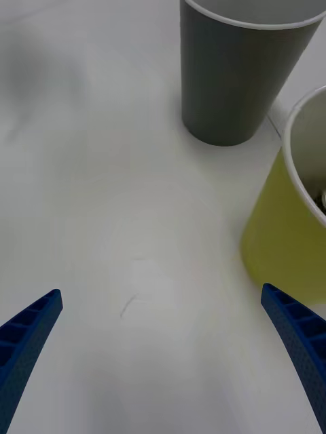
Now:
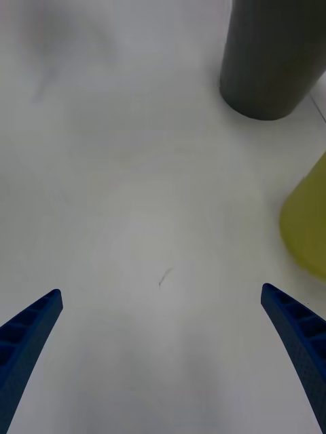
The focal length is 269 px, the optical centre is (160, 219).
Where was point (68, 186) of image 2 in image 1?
[38, 223]
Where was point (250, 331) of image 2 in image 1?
[211, 354]
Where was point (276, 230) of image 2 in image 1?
[237, 253]
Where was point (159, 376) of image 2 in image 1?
[122, 403]
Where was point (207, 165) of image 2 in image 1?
[170, 193]
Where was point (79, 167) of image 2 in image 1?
[49, 203]
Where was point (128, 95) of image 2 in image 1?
[96, 131]
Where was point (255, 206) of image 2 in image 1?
[217, 230]
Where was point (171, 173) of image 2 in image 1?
[136, 204]
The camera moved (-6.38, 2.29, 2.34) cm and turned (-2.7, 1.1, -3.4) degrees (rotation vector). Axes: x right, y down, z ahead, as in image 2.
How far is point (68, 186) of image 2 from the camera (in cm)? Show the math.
In image 1: (38, 223)
Lens distortion: small
With the camera's turn undone = (38, 223) rotated by (2.7, -1.1, 3.4) degrees = (32, 203)
Parallax in x = 32 - 68 = -36 px
Pixels from centre = 32 - 160 = -128 px
Depth = (focal length * move right - pixels from centre * move ahead) / parallax = (269 * (-6.38) - (-128) * 2.34) / (-36) = (-1716.22 - (-299.52)) / (-36) = -1416.7 / (-36) = 39.4 cm
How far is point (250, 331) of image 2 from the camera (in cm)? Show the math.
In image 1: (211, 354)
Lens distortion: small
With the camera's turn undone = (211, 354) rotated by (2.7, -1.1, 3.4) degrees = (197, 341)
Parallax in x = 197 - 250 = -53 px
Pixels from centre = 197 - 160 = 37 px
Depth = (focal length * move right - pixels from centre * move ahead) / parallax = (269 * (-6.38) - 37 * 2.34) / (-53) = (-1716.22 - 86.58) / (-53) = -1802.8 / (-53) = 34.0 cm
